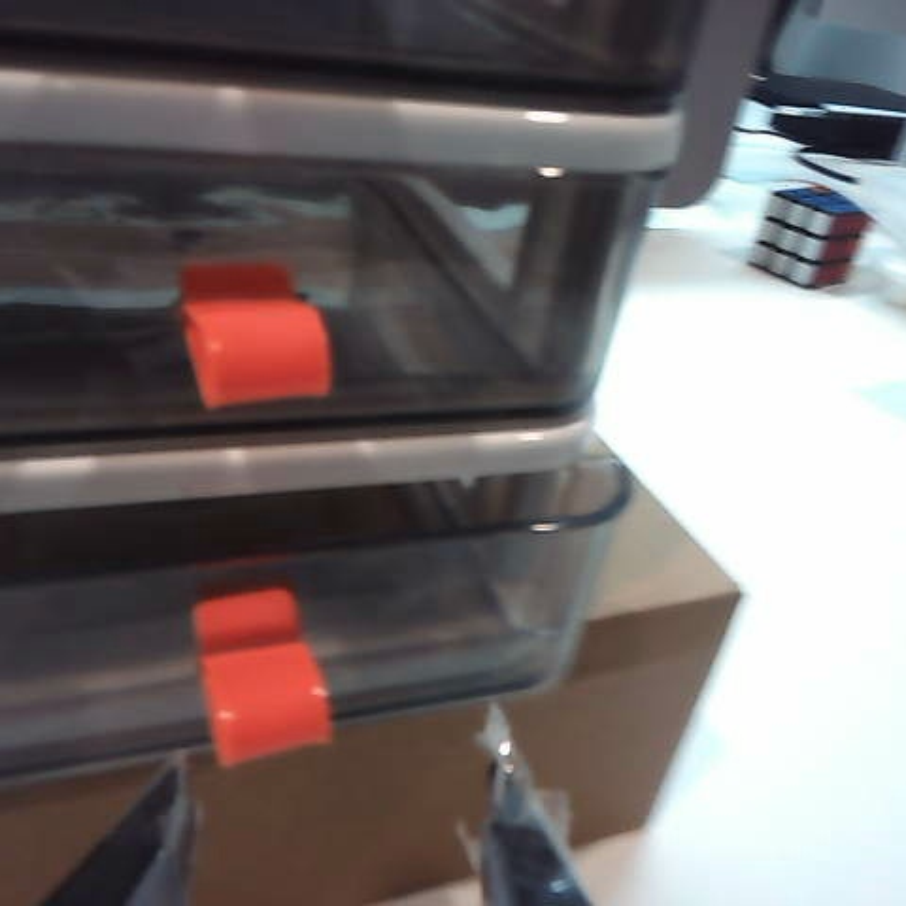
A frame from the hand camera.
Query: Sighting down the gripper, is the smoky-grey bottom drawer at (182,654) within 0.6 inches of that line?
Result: no
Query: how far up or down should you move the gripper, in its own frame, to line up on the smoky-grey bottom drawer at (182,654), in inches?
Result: down: 0.8
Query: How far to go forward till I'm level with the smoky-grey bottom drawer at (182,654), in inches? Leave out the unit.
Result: 1.8
